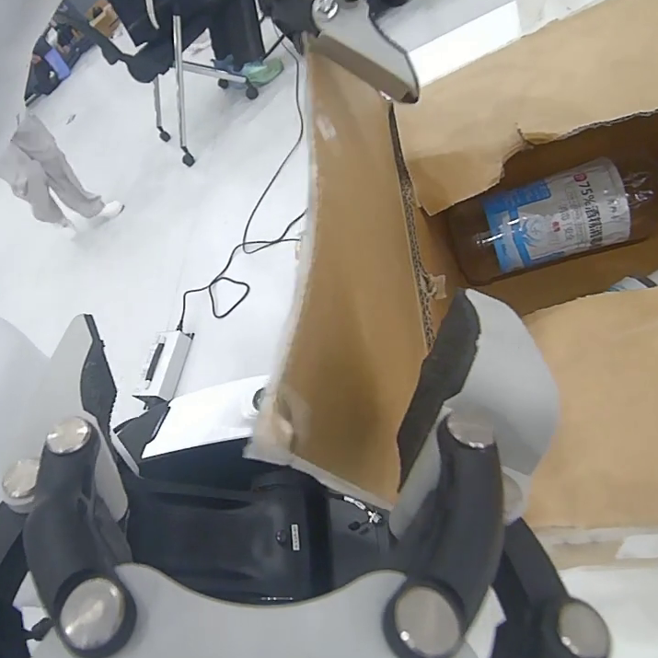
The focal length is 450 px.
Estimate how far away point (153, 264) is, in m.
1.956
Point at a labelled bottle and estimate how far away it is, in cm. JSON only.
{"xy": [603, 202], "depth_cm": 29.7}
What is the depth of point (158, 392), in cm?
143.6
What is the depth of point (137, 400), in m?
1.530
